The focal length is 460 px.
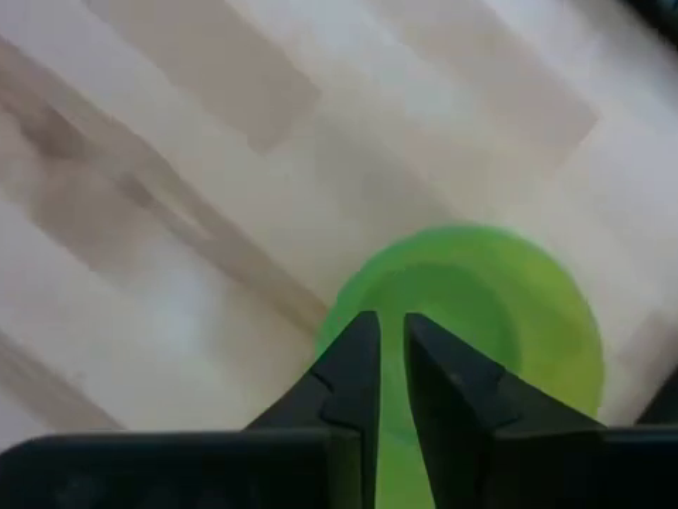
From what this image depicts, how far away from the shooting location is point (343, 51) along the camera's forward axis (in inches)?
8.55

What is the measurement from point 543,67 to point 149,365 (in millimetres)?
239

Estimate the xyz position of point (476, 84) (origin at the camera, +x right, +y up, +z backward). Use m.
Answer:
(0.068, 0.084, -0.225)

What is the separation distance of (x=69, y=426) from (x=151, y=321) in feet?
0.190

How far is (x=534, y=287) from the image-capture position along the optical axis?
0.743 feet

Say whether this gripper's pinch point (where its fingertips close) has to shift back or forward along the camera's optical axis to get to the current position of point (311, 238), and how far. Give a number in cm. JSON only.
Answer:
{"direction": "forward", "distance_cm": 10.9}

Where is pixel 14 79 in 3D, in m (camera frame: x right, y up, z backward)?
(-0.143, 0.077, -0.207)

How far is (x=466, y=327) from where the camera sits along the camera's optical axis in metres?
0.222

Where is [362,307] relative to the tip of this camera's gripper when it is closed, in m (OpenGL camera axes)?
(-0.004, -0.006, -0.110)

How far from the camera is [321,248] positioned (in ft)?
0.714

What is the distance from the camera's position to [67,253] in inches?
8.17

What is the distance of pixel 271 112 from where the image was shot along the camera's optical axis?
8.42 inches

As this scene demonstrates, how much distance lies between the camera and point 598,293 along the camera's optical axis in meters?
0.230

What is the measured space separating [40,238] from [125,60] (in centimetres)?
8.8

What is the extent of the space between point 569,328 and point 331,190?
0.139 meters

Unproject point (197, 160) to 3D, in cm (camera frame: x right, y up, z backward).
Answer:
(-6.4, 4.3, -21.2)

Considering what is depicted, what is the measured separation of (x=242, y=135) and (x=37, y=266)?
107 mm

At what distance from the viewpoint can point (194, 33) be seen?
8.37 inches

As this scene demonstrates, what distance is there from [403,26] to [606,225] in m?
0.144

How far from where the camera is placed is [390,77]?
220mm

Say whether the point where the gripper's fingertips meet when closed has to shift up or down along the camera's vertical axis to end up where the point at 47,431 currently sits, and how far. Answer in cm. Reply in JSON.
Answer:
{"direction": "down", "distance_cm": 6.0}

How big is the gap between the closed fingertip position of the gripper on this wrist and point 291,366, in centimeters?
12.0
